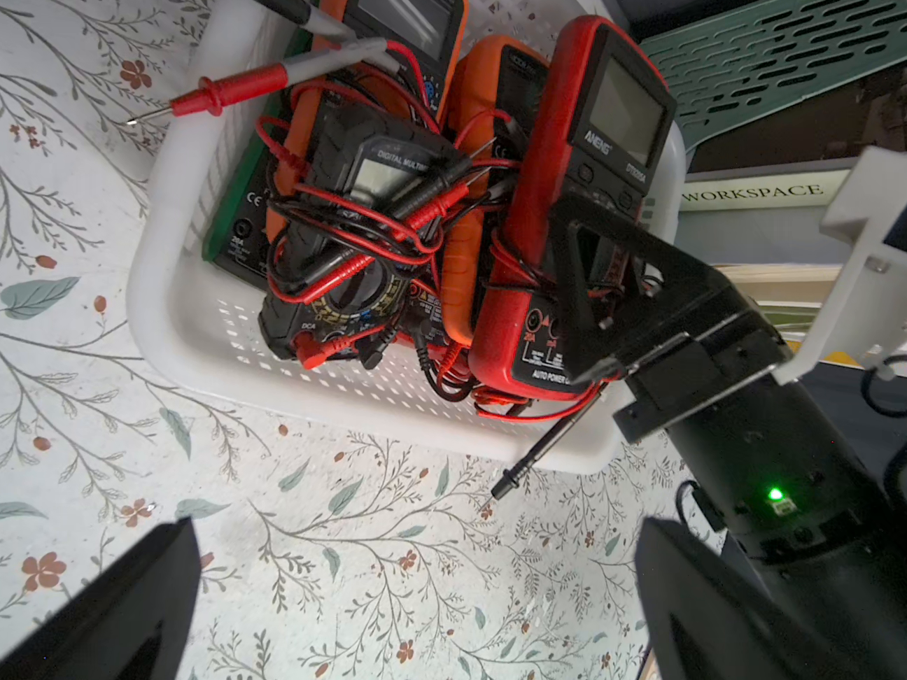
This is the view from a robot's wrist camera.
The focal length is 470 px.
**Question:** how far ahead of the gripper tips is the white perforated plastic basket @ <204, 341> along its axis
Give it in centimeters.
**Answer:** approximately 10.3 centimeters

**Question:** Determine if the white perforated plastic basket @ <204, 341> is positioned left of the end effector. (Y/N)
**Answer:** Y

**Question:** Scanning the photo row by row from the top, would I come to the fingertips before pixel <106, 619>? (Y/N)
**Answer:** Y

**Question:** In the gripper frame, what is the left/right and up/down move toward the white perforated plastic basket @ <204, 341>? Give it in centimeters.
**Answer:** 8.6 centimeters to the left, 2.4 centimeters down

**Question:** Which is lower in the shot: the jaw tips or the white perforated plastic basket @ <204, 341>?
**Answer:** the jaw tips

